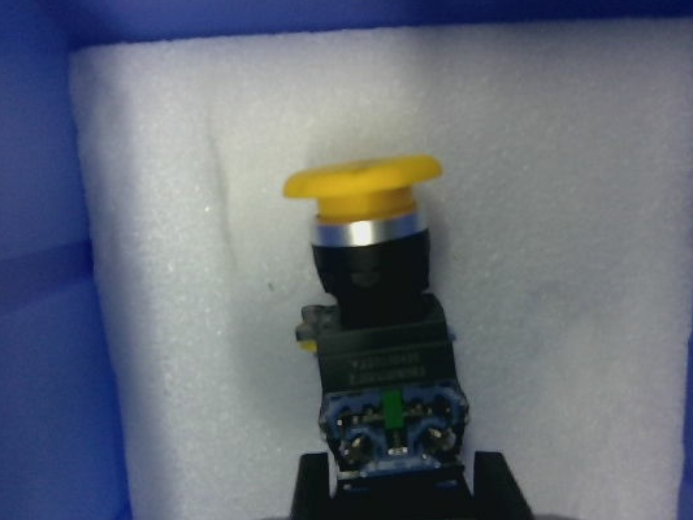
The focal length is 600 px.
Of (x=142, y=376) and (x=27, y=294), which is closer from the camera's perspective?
(x=27, y=294)

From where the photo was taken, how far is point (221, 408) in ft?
0.571

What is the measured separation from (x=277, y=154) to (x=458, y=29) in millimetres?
59

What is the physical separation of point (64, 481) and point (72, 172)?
0.264 feet

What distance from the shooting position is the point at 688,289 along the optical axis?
16.9 cm

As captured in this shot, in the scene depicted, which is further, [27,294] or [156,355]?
[156,355]

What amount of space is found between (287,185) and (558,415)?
102 millimetres

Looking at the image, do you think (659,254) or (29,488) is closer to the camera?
(29,488)

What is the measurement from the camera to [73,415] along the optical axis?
6.19 inches

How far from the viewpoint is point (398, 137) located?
16.5 cm

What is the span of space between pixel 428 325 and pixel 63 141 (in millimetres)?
107

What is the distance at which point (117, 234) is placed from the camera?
6.65 inches

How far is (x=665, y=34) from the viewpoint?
6.33 inches

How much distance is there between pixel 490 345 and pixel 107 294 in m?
0.110

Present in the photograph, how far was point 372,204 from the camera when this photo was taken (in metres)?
0.140

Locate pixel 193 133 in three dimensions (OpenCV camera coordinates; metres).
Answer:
(-0.042, -0.035, 0.166)

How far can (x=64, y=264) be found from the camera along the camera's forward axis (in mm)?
158

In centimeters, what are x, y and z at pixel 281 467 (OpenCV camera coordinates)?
(-1.9, 6.1, 17.6)

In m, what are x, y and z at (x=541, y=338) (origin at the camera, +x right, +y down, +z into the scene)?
(0.056, 0.022, 0.171)

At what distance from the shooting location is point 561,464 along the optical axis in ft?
0.577
